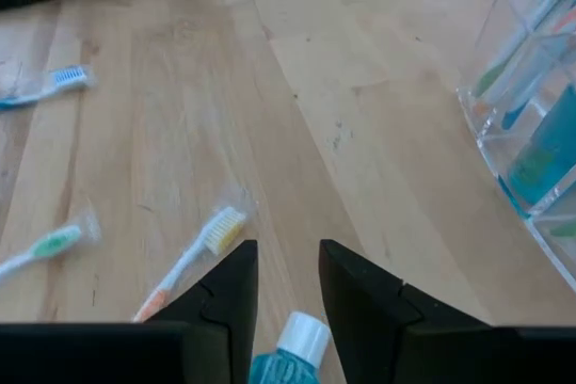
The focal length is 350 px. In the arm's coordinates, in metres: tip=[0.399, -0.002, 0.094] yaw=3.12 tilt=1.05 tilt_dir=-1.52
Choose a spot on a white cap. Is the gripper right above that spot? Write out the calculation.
White cap: pixel (306, 335)
Where the gripper would land: (296, 328)
Error right in the image ~ 0.004 m
Error up in the image ~ -0.003 m
Image right, in the arm's axes = (cos(yaw), sin(yaw)) = (cos(3.12), sin(3.12)) = (-1.000, 0.022)
Image up, in the arm's axes = (-sin(yaw), cos(yaw)) = (-0.022, -1.000)
Move = error right * image right + error up * image up = 0.004 * (-1.000, 0.022) + (-0.003) * (-0.022, -1.000) = (-0.004, 0.003) m
Target = tip + move = (0.399, -0.002) + (-0.004, 0.003) = (0.395, 0.001) m
Distance to move = sqrt((-0.004)**2 + 0.003**2) = 0.005 m
Lined up (within 0.02 m)? 0.005 < 0.02, so yes
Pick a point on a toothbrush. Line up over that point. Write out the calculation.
Toothbrush: pixel (221, 230)
Where the gripper would land: (296, 328)
Error right in the image ~ -0.042 m
Error up in the image ~ 0.064 m
Image right, in the arm's axes = (cos(yaw), sin(yaw)) = (cos(3.12), sin(3.12)) = (-1.000, 0.022)
Image up, in the arm's axes = (-sin(yaw), cos(yaw)) = (-0.022, -1.000)
Move = error right * image right + error up * image up = -0.042 * (-1.000, 0.022) + 0.064 * (-0.022, -1.000) = (0.041, -0.065) m
Target = tip + move = (0.399, -0.002) + (0.041, -0.065) = (0.440, -0.067) m
Distance to move = sqrt(0.041**2 + (-0.065)**2) = 0.077 m
Already lined up (within 0.02 m)? 0.077 >= 0.02, so no
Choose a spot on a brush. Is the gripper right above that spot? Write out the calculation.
Brush: pixel (57, 241)
Where the gripper would land: (296, 328)
Error right in the image ~ -0.147 m
Error up in the image ~ 0.061 m
Image right, in the arm's axes = (cos(yaw), sin(yaw)) = (cos(3.12), sin(3.12)) = (-1.000, 0.022)
Image up, in the arm's axes = (-sin(yaw), cos(yaw)) = (-0.022, -1.000)
Move = error right * image right + error up * image up = -0.147 * (-1.000, 0.022) + 0.061 * (-0.022, -1.000) = (0.146, -0.064) m
Target = tip + move = (0.399, -0.002) + (0.146, -0.064) = (0.545, -0.066) m
Distance to move = sqrt(0.146**2 + (-0.064)**2) = 0.159 m
Lined up (within 0.02 m)? 0.159 >= 0.02, so no
